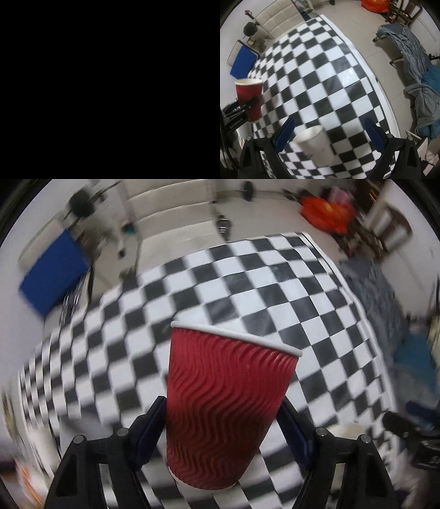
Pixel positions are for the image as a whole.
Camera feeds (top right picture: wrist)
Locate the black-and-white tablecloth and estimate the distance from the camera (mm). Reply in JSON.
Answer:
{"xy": [323, 76], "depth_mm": 208}

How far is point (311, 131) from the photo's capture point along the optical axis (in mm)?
162

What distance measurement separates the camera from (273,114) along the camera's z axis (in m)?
0.227

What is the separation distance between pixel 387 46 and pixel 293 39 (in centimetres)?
125.2

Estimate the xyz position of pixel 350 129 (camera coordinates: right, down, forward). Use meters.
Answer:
(0.050, 0.084, 0.185)

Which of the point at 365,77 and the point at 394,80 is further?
the point at 394,80

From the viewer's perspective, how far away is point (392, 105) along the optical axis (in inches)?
31.85

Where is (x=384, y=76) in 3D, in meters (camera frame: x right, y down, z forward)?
(0.679, -0.207, 0.867)

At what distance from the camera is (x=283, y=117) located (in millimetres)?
219

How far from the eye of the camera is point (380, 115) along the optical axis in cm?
17.5

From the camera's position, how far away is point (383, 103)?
0.176 m

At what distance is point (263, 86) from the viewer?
9.68 inches

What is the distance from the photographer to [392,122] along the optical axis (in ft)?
0.542

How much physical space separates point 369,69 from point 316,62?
0.141 metres

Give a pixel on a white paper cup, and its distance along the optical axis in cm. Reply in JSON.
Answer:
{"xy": [316, 144], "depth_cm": 13.5}

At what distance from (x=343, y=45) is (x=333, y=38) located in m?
0.043

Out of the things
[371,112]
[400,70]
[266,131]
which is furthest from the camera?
[400,70]

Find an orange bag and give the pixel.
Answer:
[373, 4]

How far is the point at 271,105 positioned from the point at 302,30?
0.952 feet
